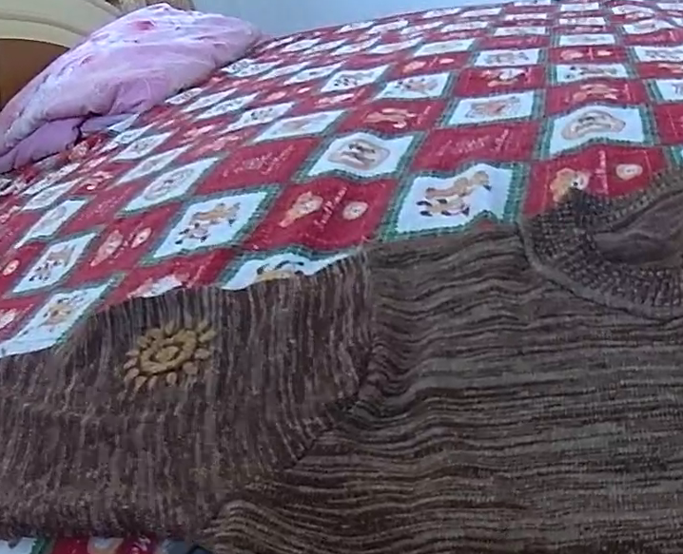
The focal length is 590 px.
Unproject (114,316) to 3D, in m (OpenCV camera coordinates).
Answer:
(-0.134, 0.019, 0.326)

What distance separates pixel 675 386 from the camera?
169mm

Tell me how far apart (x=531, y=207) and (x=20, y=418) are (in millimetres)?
313

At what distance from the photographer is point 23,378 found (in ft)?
1.048

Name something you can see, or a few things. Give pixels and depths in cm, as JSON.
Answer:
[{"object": "pink quilt", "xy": [113, 76], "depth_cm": 99.4}, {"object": "brown knitted sweater", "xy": [570, 399], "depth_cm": 18.4}]

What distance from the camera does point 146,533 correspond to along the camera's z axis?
0.653 feet

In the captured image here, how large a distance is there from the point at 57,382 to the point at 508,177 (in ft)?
1.002

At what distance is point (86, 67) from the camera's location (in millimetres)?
1024

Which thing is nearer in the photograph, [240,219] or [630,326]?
[630,326]

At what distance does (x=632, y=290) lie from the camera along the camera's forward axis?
0.223m

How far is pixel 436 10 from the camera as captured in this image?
3.800 ft

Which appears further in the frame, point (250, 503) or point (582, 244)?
point (582, 244)

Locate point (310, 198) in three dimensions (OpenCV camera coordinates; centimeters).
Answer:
(-2.3, -5.8, 42.3)

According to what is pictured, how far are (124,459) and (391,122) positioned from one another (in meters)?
0.390

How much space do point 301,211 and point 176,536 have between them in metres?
0.258

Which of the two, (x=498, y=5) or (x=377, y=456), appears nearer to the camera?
(x=377, y=456)

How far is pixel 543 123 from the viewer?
1.448ft

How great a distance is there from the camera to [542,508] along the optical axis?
6.06 inches
